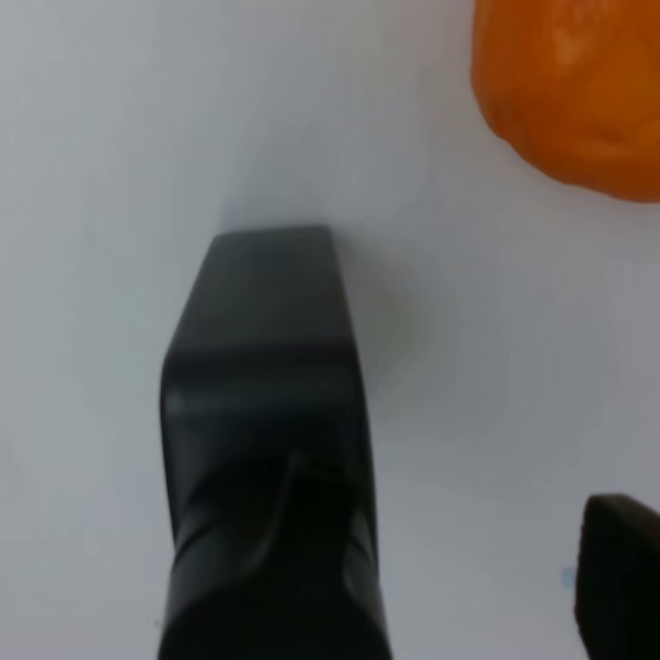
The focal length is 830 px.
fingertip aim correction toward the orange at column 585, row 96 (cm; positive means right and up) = [6, 5]
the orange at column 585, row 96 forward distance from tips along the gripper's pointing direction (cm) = 7
